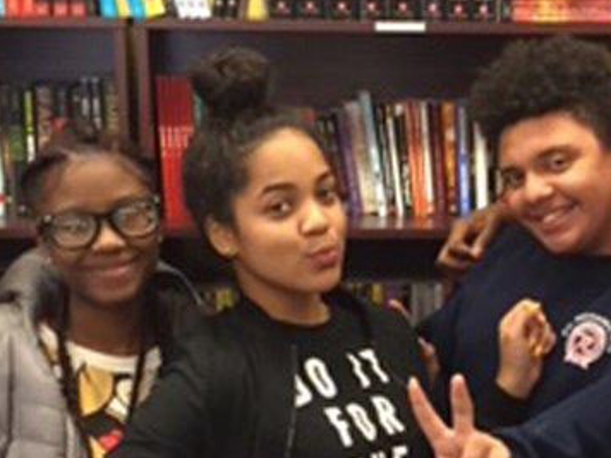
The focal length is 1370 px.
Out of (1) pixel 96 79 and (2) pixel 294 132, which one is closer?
(2) pixel 294 132

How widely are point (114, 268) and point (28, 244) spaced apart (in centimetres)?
111

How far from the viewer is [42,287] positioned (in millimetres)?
1853

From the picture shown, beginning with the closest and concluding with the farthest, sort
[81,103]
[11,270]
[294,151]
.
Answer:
[294,151]
[11,270]
[81,103]

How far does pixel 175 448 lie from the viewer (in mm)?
1462

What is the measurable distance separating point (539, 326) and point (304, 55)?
57.6 inches

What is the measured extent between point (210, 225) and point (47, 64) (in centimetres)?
145

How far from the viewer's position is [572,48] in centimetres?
169

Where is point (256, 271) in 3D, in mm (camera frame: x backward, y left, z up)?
(-1567, 54, -49)

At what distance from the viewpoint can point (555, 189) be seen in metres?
1.61

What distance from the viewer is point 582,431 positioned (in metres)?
1.53

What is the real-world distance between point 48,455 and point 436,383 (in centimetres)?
49

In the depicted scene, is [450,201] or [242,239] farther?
[450,201]

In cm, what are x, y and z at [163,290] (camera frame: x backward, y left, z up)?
(-190, 19, -8)

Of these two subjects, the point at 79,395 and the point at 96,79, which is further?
the point at 96,79

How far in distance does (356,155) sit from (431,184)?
6.5 inches

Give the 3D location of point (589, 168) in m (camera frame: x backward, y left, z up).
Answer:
(-1.62, -0.34, 0.07)

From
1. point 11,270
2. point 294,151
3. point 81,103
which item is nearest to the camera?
point 294,151

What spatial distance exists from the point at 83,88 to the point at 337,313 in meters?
1.24

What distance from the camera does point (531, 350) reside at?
1.63 metres

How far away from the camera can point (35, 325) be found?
5.97ft

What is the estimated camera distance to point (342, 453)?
1517 millimetres

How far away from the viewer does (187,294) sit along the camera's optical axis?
6.26ft
